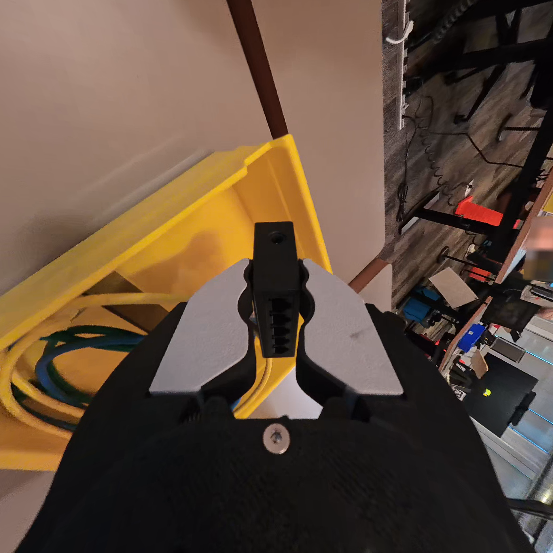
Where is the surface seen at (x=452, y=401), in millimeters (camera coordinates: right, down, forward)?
(46, 33, 61)

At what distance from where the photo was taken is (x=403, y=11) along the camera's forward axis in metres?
1.06

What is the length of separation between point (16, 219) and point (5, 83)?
77 millimetres

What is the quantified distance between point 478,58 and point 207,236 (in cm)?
182.1

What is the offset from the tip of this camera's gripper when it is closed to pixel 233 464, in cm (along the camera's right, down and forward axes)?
(-0.9, 4.5, -9.9)

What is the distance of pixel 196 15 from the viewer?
0.16m

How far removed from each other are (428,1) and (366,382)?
1872mm

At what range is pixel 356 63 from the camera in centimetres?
25.7

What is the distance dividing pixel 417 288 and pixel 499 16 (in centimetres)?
240.6

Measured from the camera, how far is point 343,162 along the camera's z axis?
312 millimetres

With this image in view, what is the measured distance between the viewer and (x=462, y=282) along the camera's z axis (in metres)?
2.62

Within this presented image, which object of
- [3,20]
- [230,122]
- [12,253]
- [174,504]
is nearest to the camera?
[174,504]

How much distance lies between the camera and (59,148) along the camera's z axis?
0.502 feet

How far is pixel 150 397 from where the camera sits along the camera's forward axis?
0.202 feet

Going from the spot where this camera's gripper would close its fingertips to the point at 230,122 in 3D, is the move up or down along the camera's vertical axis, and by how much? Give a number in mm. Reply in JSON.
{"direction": "up", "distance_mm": 130}

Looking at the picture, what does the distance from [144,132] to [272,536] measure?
22.7 centimetres

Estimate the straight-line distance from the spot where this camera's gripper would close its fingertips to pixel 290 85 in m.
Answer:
0.20

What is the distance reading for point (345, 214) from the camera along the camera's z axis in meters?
0.36

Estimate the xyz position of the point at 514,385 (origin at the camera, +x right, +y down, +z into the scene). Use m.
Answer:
(4.554, 2.085, 4.438)

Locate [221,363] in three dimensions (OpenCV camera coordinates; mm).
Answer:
(-17, 26, 70)

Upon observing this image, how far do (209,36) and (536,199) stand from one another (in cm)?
167.0

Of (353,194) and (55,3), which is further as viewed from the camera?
(353,194)

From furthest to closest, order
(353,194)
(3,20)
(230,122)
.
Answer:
1. (353,194)
2. (230,122)
3. (3,20)

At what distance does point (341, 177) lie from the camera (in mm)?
322

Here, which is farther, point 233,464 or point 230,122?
point 230,122

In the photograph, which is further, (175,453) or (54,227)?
(54,227)

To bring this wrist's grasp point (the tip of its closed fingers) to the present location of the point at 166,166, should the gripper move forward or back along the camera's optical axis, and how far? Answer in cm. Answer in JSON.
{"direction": "forward", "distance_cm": 4.9}
